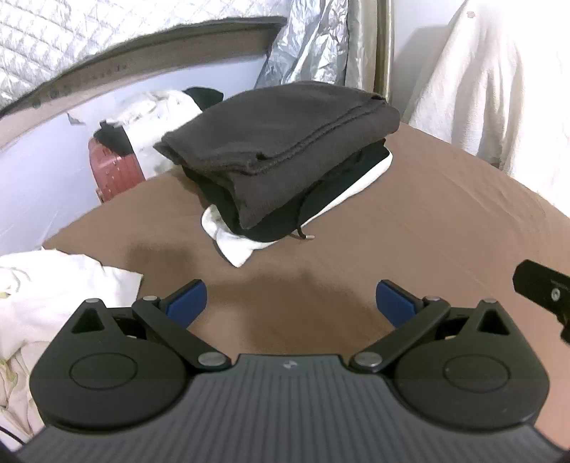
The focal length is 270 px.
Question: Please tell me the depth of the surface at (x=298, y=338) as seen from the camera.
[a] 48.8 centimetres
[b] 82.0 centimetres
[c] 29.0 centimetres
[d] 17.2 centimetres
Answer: [c] 29.0 centimetres

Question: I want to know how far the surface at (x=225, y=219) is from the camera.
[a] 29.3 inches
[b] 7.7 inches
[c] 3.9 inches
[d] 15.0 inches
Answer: [d] 15.0 inches

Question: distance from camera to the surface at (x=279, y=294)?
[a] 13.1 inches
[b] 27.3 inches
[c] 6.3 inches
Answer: [a] 13.1 inches

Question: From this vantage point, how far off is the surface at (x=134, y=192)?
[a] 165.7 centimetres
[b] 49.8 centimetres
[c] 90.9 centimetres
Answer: [b] 49.8 centimetres

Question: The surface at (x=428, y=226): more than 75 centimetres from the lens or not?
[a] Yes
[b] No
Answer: [b] No

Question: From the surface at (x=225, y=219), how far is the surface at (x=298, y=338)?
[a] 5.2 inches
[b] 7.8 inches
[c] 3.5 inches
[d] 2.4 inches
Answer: [b] 7.8 inches

